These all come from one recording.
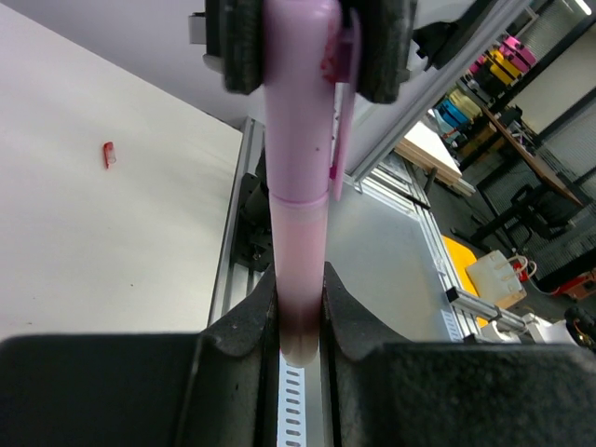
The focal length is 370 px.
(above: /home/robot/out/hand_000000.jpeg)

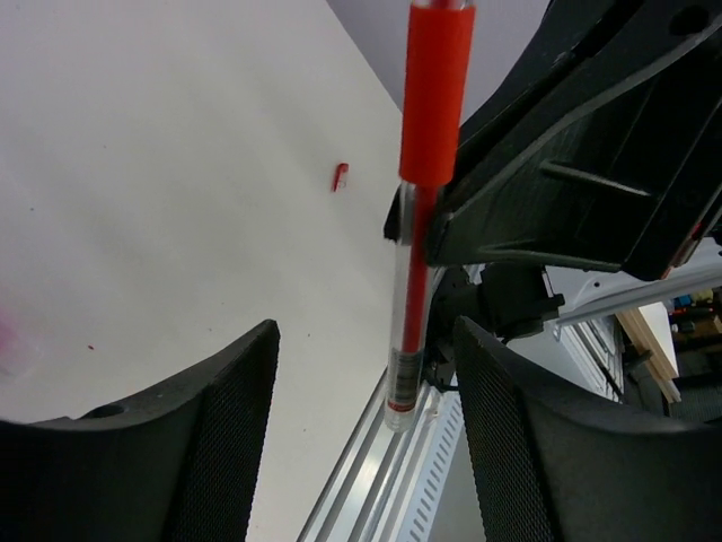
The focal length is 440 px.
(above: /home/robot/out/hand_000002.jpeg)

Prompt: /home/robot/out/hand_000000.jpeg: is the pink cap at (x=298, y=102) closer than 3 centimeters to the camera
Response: No

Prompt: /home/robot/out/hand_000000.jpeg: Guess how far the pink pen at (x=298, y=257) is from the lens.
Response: Somewhere near 9.7 centimeters.

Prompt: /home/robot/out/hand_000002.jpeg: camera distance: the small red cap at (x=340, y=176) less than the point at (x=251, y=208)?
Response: No

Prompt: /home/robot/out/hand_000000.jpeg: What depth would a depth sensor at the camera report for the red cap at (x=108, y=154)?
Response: Roughly 49.5 centimeters from the viewpoint.

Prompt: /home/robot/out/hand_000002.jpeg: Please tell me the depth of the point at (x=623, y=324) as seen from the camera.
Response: Roughly 108.4 centimeters.

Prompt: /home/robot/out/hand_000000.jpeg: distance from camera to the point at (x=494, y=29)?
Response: The camera is 66.2 centimeters from the point at (x=494, y=29).

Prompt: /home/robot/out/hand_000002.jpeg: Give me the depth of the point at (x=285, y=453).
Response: Roughly 35.5 centimeters.

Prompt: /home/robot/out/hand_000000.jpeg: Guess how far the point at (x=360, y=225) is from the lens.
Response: It's roughly 77.5 centimeters from the lens.

